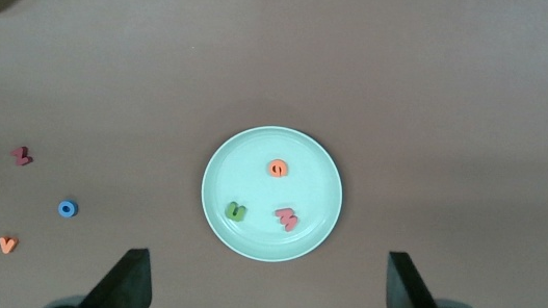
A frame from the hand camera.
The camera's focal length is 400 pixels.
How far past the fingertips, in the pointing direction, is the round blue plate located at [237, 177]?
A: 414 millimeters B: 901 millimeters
A
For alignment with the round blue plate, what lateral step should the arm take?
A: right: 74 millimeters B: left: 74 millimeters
B
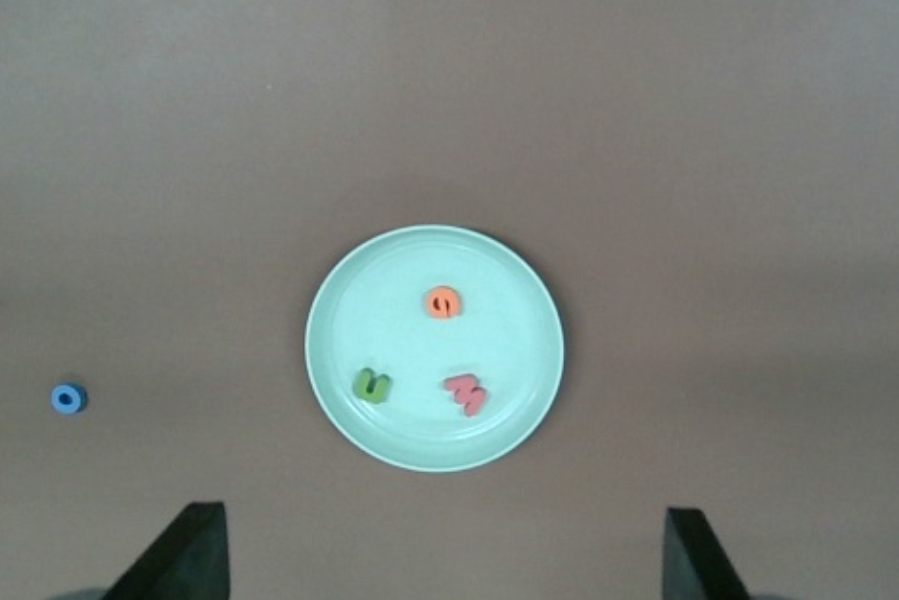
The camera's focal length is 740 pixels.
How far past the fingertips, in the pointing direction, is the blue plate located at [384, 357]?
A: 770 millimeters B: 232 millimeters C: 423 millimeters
C
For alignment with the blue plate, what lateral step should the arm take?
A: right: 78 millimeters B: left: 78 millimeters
B
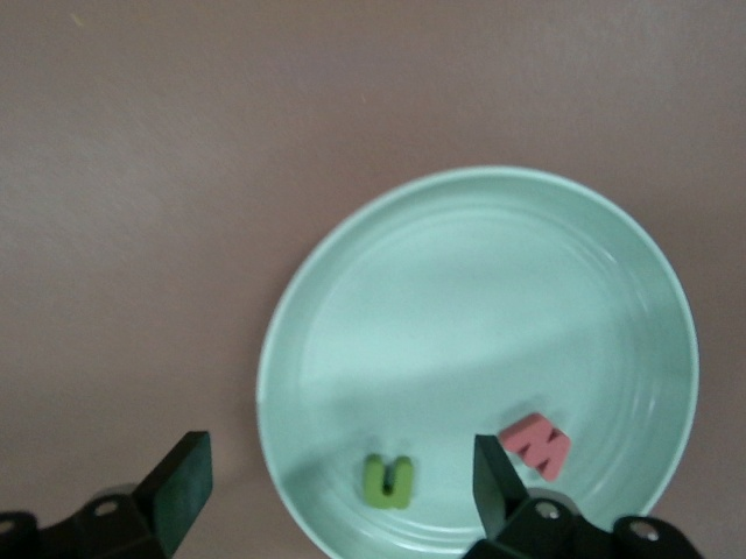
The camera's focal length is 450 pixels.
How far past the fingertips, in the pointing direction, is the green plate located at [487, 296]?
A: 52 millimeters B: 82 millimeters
A
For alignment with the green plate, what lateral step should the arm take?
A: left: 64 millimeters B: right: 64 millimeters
B
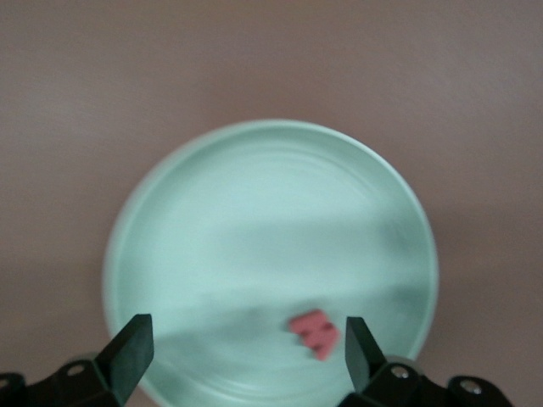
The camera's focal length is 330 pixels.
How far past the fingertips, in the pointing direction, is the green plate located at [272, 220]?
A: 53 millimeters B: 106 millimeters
A
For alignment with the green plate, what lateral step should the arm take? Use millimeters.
Right: 11 millimeters
